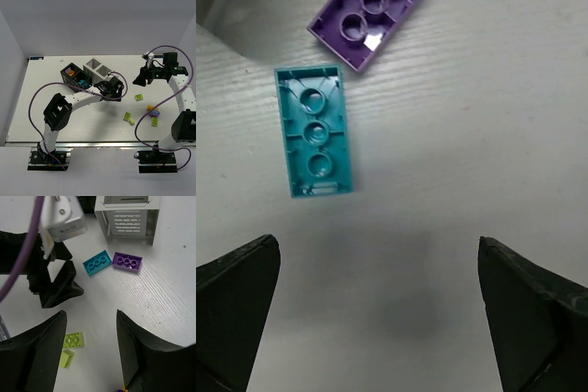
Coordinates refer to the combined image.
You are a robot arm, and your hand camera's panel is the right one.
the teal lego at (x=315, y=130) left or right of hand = left
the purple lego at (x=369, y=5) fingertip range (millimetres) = 118
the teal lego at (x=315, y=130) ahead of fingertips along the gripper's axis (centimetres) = 6.4
